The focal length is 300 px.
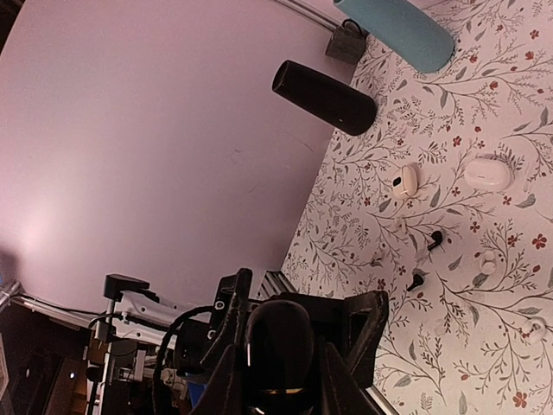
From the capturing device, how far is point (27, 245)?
1.974 feet

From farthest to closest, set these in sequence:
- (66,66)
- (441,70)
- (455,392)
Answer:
(66,66) → (441,70) → (455,392)

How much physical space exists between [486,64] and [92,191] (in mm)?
862

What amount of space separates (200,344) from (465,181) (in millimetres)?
380

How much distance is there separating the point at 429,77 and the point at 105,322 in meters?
0.65

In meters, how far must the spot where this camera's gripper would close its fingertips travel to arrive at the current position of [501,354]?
0.29

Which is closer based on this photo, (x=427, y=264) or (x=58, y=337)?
(x=427, y=264)

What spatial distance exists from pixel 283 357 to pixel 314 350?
0.035ft

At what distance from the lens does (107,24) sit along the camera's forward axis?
0.56 meters

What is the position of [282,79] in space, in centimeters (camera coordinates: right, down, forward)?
(0.8, -23.6, 52.0)

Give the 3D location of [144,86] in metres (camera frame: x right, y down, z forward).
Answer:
(-0.325, -0.291, 0.631)

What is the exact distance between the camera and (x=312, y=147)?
2.635 ft

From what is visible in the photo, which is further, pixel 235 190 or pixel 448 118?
pixel 235 190

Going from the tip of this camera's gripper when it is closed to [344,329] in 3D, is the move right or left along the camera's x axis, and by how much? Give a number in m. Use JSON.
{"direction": "right", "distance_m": 0.044}

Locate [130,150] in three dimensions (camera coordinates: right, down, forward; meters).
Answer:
(-0.361, -0.135, 0.656)

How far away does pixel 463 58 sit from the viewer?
38.2 cm

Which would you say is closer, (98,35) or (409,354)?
(409,354)

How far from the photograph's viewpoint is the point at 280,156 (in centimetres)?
78.1

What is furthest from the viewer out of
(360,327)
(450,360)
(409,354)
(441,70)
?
(441,70)

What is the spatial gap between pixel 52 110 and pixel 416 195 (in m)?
0.82

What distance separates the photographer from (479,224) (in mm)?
309

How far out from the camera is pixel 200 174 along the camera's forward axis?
0.72 metres

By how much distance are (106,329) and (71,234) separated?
45.5cm

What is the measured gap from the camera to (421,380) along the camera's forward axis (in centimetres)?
30.5

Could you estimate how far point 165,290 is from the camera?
755 millimetres

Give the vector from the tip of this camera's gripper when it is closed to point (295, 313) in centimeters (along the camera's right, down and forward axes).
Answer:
(0.5, -1.6, 0.2)

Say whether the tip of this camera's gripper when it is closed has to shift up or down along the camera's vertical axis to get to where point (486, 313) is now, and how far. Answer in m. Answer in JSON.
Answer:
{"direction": "down", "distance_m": 0.071}
